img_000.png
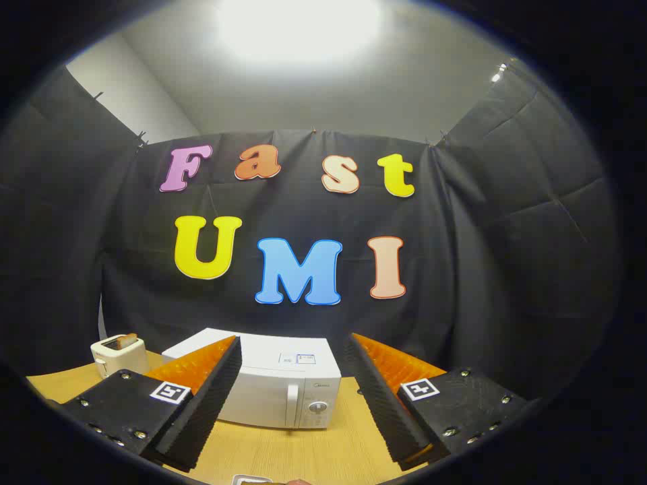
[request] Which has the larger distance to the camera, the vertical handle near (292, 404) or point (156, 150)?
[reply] point (156, 150)
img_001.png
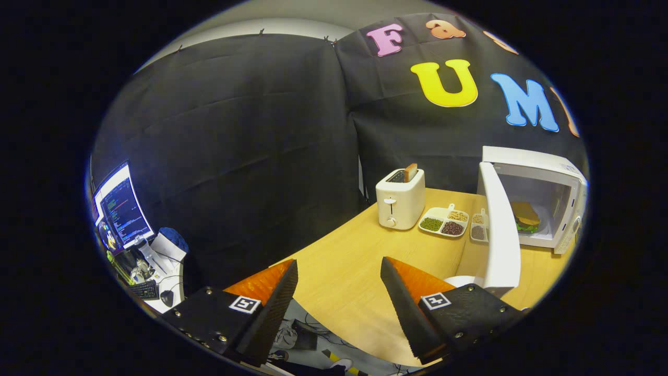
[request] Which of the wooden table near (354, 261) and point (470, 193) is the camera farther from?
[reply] point (470, 193)
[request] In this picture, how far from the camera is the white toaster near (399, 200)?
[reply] 47.2 cm
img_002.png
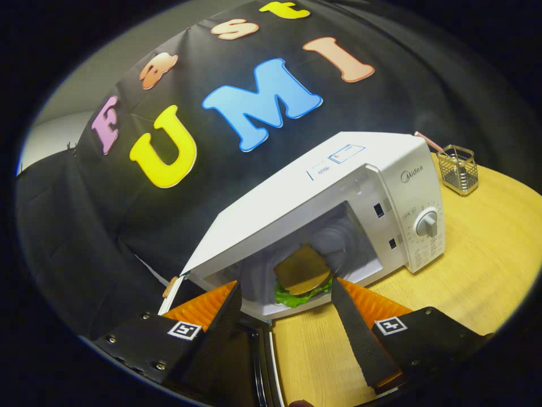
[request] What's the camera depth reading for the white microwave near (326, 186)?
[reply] 18.6 cm
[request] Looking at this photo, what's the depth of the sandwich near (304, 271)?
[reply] 32.0 cm
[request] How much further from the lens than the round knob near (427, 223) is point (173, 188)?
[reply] 51.5 cm
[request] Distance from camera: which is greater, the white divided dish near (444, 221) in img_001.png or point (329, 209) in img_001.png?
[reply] point (329, 209) in img_001.png
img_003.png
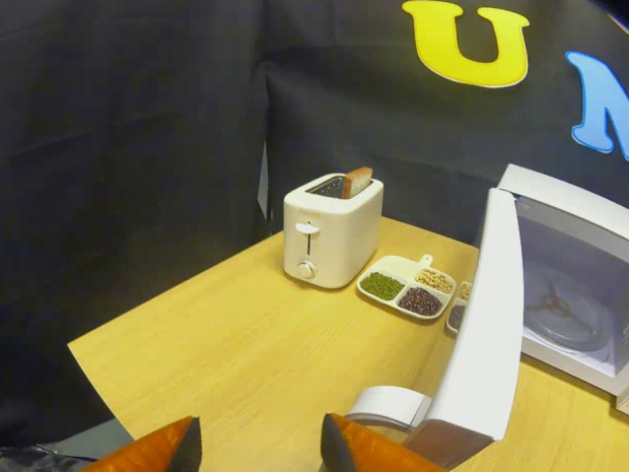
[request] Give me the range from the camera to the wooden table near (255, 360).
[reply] 39.4 cm
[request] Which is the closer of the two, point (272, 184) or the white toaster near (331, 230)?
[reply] the white toaster near (331, 230)
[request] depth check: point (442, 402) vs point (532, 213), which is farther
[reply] point (532, 213)
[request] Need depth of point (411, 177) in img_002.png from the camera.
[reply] 14.4 cm
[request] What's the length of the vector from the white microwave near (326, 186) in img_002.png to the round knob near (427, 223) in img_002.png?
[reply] 14.0 cm
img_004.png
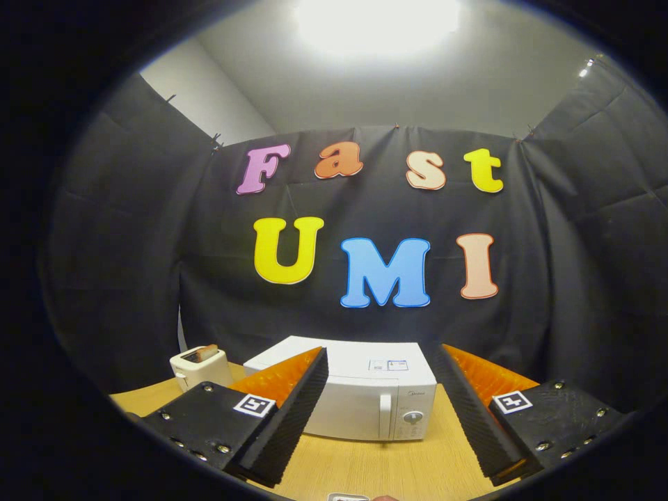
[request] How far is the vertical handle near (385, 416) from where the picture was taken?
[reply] 30.7 cm
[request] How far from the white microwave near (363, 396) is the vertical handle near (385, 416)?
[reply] 6.4 cm
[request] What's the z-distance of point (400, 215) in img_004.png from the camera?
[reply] 88.1 cm
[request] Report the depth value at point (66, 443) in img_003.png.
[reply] 63.6 cm
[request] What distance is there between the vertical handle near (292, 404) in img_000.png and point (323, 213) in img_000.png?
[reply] 81.5 cm
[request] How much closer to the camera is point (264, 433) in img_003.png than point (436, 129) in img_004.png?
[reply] 69.6 cm
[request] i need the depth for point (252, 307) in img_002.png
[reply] 31.6 cm
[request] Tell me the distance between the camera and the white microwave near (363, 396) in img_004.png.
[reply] 33.3 cm
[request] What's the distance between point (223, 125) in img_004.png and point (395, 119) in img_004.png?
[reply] 196.8 cm
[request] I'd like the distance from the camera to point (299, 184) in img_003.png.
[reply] 105.9 cm
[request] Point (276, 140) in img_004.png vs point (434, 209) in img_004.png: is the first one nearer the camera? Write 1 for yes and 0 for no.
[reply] 0
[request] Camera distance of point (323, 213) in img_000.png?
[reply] 95.1 cm
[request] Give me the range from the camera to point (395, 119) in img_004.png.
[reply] 221.7 cm
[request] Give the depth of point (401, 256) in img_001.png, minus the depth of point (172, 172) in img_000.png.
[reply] -54.1 cm
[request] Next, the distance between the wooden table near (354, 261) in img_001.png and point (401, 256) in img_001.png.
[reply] 12.5 cm
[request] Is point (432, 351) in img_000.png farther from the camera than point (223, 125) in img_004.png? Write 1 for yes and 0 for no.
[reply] 0
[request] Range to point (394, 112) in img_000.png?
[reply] 205.5 cm
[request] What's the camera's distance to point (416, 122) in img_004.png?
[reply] 216.3 cm
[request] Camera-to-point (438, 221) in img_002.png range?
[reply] 16.4 cm
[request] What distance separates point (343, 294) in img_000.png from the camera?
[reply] 85.7 cm
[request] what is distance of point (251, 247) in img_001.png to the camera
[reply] 69.9 cm
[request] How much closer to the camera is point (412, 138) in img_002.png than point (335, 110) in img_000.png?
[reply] 202.7 cm
